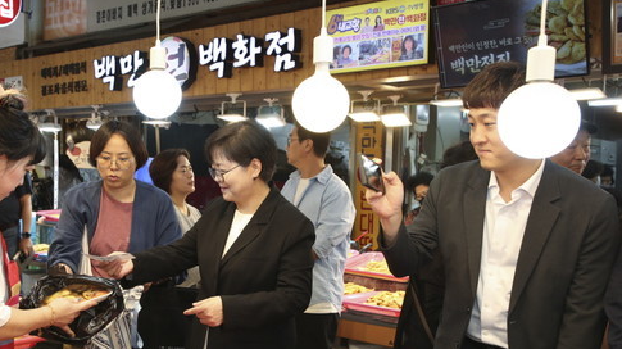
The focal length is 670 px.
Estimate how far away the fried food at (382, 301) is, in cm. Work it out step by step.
Opposite edges: (366, 300), (403, 300)
Actual size ≈ 28.8 cm
Size in pixels = 403 - 366 = 37 px
Distance from the camera = focal length × actual size / size in pixels = 670 × 28.8 / 37 = 521.5 cm
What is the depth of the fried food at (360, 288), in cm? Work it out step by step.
Opposite edges: (344, 292), (373, 289)
Actual size ≈ 24.6 cm
Size in pixels = √((373 - 344)² + (292 - 289)²) = 29 px
Distance from the camera = focal length × actual size / size in pixels = 670 × 24.6 / 29 = 568.3 cm
